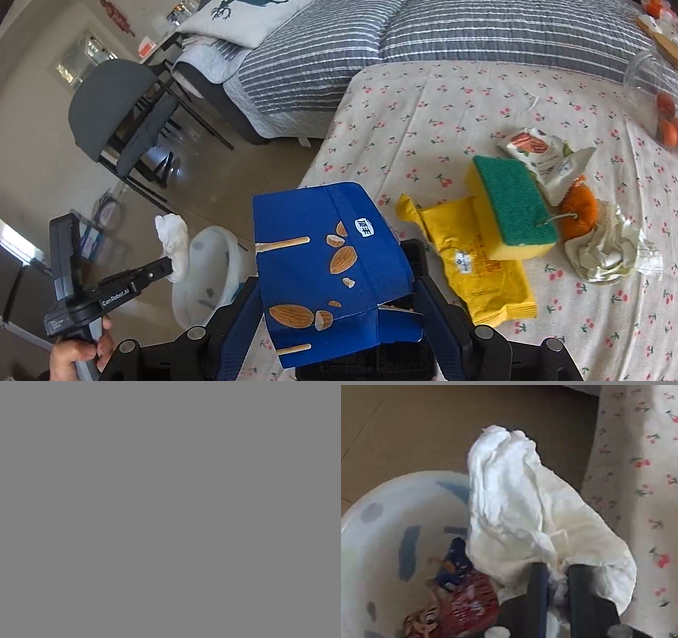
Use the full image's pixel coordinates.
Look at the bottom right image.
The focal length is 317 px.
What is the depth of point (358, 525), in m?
0.216
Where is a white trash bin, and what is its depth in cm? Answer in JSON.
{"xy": [364, 561], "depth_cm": 23.6}
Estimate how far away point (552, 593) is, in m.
0.114
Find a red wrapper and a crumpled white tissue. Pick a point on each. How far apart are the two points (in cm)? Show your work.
Red wrapper: at (453, 618), depth ≈ 25.2 cm
Crumpled white tissue: at (530, 515), depth ≈ 12.0 cm
Offset across the image ≈ 13.0 cm
Depth offset = 25.2 - 12.0 = 13.2 cm
Distance = √(offset across the image² + depth offset²) = √(13.0² + 13.2²) = 18.5 cm
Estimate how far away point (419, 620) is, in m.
0.293
